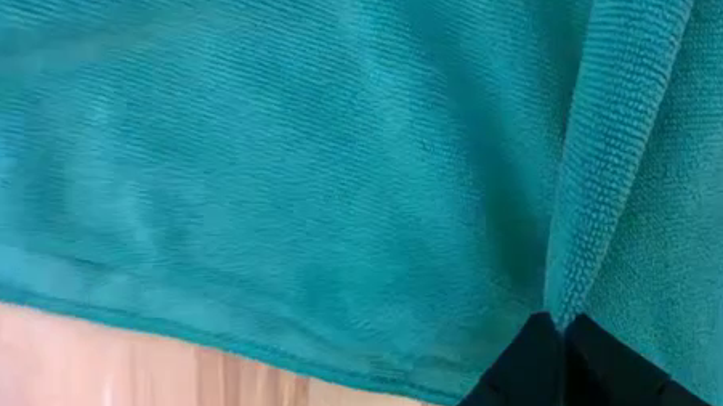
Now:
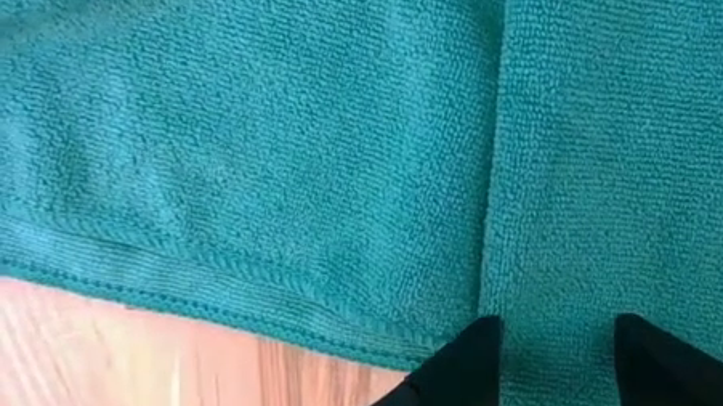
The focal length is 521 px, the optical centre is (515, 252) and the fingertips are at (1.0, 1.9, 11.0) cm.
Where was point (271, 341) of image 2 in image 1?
[229, 356]
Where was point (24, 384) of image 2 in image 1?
out of view
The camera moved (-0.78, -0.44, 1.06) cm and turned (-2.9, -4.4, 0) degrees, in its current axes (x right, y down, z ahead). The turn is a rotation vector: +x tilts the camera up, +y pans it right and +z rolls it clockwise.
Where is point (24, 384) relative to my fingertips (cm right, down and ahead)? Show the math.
Same point in image 1: out of view, so can't triangulate
Depth ≈ 13.2 cm
Right of the camera ≈ -12.6 cm
Down from the camera ≈ 3.4 cm
From the fingertips = (right, down, depth) - fingertips = (-12.6, 3.4, 13.2) - (1.0, 1.9, 11.0) = (-13.6, 1.5, 2.2) cm
Between the fingers? no
